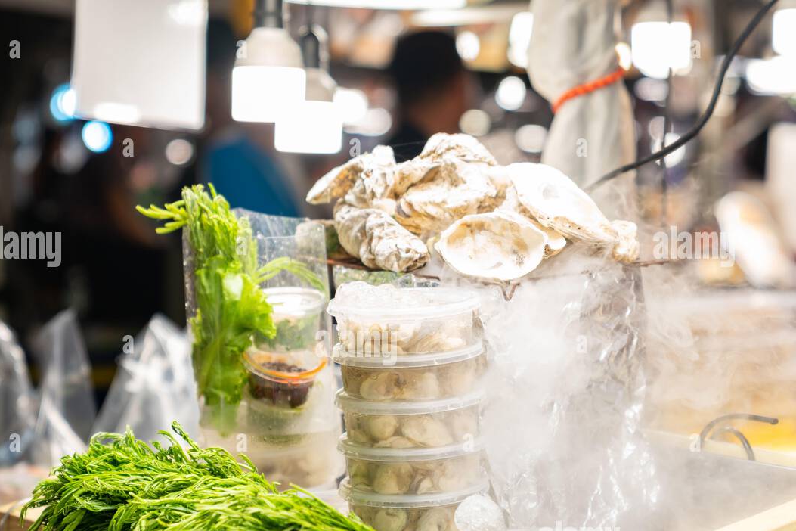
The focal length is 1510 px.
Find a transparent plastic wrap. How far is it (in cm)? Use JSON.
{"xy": [280, 359], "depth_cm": 121.8}
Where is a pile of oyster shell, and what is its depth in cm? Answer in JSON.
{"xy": [463, 212], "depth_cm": 115.7}
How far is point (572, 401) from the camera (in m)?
1.14
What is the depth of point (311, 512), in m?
1.04
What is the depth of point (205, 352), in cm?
123.7
